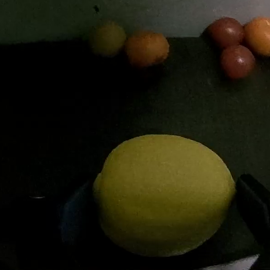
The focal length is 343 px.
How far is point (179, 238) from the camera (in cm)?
12.5
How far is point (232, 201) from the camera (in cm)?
13.7
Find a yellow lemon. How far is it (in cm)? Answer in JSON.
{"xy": [164, 193], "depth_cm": 12.5}
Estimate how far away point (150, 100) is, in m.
0.224
